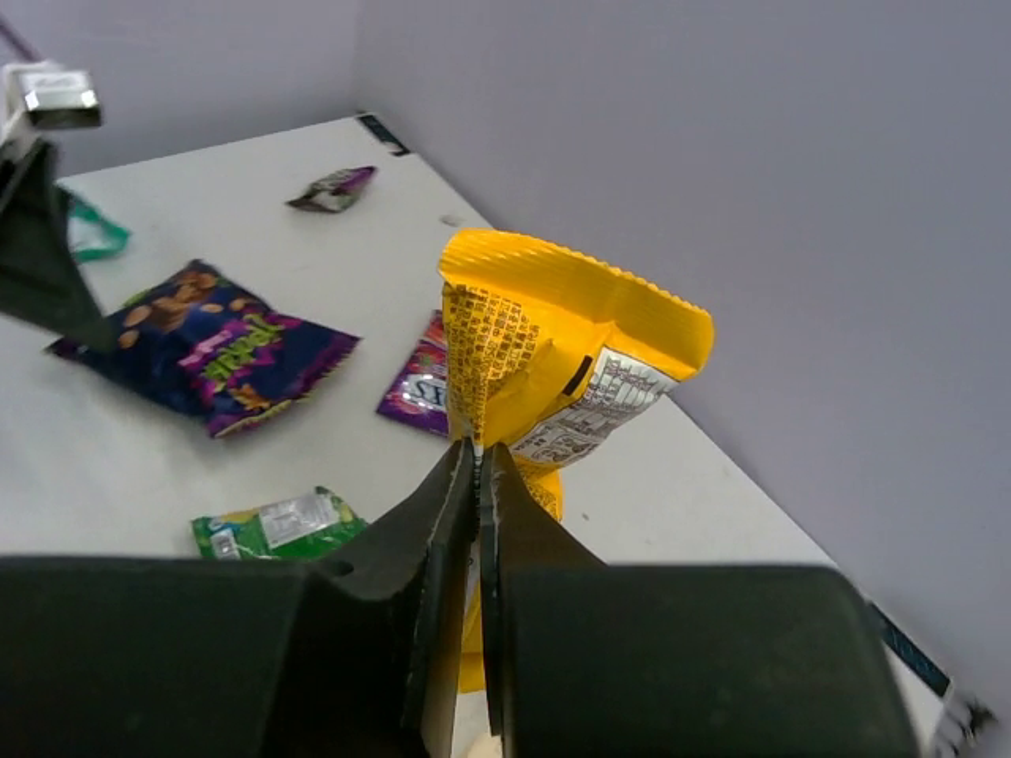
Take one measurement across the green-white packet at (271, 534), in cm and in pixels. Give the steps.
Actual size ≈ 12.7 cm
Edges: (202, 553), (353, 512)
Size in the image = √((353 − 202)² + (553 − 512)²) = 156 px
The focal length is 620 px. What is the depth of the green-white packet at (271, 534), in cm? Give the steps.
Depth = focal length × actual size ÷ size in the image = 620 × 12.7 ÷ 156 = 50.5 cm
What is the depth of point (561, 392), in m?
0.139
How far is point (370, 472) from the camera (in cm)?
62.8
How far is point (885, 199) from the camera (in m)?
0.534
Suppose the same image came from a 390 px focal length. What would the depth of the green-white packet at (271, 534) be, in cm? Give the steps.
Depth = focal length × actual size ÷ size in the image = 390 × 12.7 ÷ 156 = 31.8 cm
